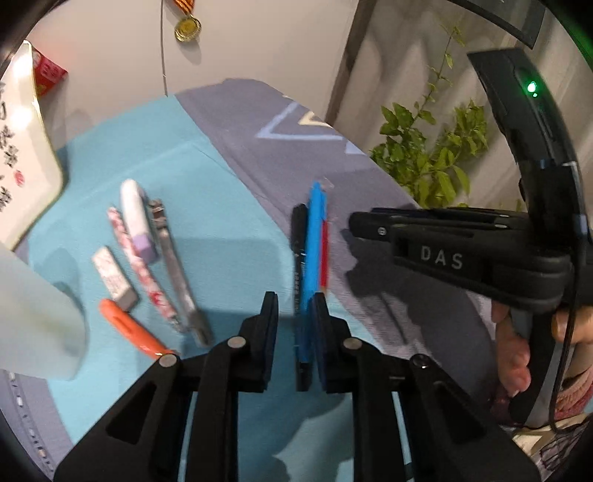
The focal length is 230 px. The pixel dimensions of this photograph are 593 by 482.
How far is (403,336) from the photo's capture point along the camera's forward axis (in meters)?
0.143

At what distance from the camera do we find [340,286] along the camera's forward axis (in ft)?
0.518

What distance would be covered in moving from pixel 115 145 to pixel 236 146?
0.169 meters

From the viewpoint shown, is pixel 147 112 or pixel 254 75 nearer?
pixel 147 112

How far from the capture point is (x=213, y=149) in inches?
8.37

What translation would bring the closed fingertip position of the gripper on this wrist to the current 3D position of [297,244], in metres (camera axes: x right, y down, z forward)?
(0.000, -0.033, 0.029)

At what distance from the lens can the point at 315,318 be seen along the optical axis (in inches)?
3.94

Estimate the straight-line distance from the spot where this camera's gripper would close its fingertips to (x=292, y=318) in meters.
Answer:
0.018

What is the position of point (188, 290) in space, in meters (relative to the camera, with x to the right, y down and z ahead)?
(-0.072, 0.032, 0.135)

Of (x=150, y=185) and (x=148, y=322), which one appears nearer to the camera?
(x=148, y=322)

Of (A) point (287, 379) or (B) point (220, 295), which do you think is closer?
(A) point (287, 379)

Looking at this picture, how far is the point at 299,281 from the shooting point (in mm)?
150

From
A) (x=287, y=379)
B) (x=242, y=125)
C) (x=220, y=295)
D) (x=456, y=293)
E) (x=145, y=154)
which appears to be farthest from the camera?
(x=242, y=125)

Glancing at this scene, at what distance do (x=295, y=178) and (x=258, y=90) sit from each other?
0.750ft

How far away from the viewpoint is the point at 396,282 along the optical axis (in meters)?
0.166

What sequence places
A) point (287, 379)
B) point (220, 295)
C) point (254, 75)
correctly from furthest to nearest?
point (254, 75) > point (220, 295) > point (287, 379)

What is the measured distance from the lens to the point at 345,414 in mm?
109

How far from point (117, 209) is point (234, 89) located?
0.281 meters

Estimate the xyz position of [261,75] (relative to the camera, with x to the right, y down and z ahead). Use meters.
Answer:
(-0.099, -0.453, 0.491)

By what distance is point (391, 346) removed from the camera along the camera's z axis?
137mm

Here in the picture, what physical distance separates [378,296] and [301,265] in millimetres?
62

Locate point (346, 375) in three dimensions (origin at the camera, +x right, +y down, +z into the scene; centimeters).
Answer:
(1.6, 4.5, 6.6)

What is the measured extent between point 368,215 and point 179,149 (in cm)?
20.2

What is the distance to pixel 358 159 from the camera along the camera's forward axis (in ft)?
0.801

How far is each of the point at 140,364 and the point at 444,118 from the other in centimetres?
73.5

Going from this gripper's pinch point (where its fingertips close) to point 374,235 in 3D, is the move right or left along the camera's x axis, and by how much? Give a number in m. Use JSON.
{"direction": "right", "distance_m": 0.051}

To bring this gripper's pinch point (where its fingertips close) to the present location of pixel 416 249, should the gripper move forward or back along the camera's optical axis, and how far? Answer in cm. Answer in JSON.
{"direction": "back", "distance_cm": 4.8}
